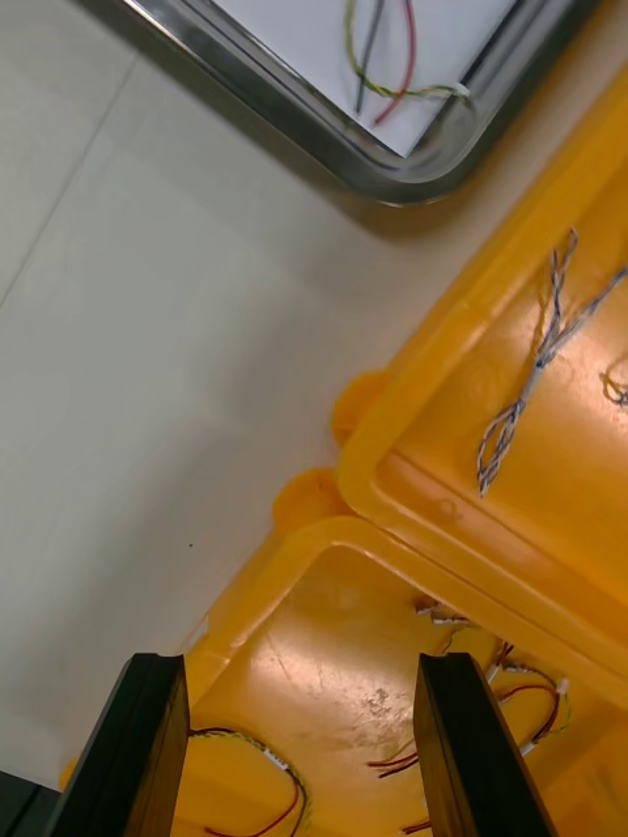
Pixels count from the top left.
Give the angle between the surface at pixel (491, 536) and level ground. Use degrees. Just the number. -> 82
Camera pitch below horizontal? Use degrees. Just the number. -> 69
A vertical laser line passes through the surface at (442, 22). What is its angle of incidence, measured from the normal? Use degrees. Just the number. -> 2
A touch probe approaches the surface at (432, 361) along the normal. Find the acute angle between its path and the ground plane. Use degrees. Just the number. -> 89
